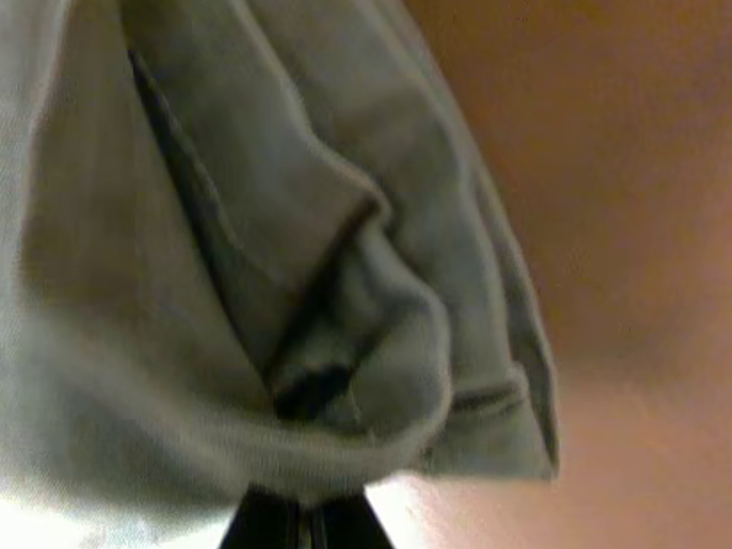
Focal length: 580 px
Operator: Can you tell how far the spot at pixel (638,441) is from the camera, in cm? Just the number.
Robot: 10
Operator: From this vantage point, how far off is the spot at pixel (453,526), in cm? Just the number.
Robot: 11
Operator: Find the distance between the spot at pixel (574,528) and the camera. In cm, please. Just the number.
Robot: 11
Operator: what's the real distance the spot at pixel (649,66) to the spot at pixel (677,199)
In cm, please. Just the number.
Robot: 2
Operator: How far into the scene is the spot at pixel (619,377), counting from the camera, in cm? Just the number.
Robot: 10
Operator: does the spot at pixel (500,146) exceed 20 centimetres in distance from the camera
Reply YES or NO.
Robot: NO
